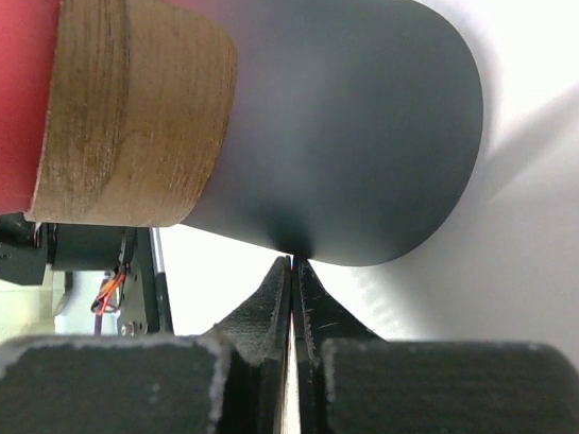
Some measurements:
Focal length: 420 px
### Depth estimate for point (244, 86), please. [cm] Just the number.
9.5

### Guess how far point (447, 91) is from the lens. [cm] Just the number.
11.1

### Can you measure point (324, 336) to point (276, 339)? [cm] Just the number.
0.9

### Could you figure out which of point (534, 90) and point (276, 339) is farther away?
point (534, 90)

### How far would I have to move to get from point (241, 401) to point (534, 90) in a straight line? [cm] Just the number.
10.5

